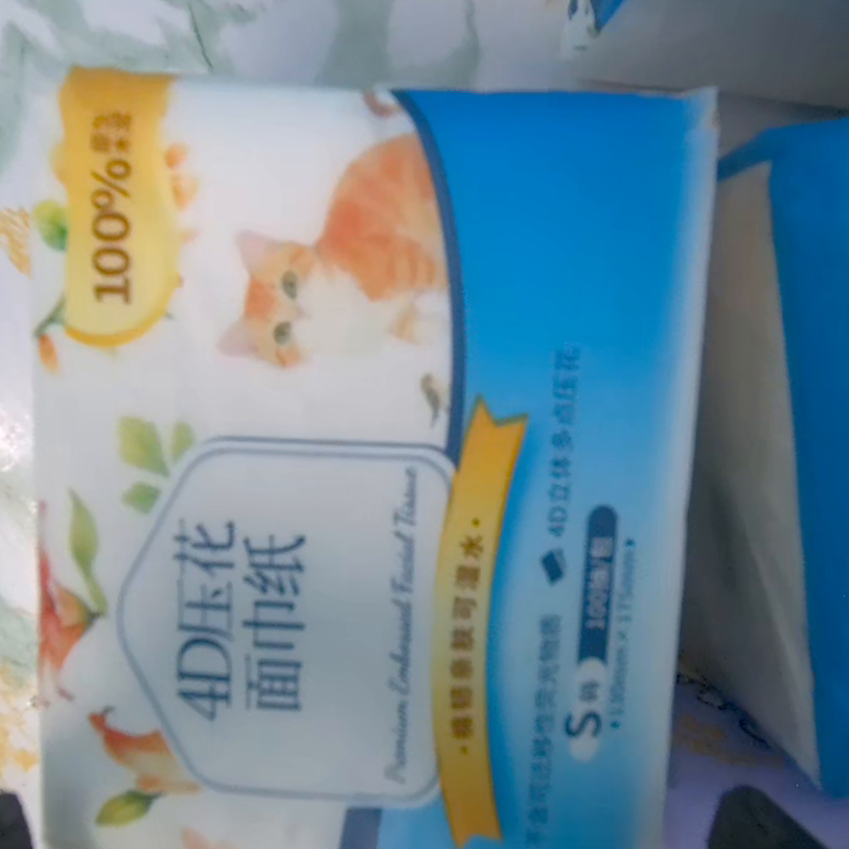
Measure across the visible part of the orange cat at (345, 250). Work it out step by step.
Physical size ≈ 2.4 cm
Edge pixels: (247, 269), (441, 233)
Apparent size = √((441 - 247)² + (269 - 233)²) = 197 px
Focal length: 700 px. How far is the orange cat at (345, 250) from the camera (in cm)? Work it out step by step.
Depth = focal length × physical size / apparent size = 700 × 2.4 / 197 = 8.5 cm
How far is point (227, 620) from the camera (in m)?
0.091
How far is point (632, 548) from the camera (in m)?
0.089
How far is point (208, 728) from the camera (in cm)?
9.3
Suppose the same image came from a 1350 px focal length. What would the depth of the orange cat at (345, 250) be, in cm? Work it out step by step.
Depth = focal length × physical size / apparent size = 1350 × 2.4 / 197 = 16.4 cm
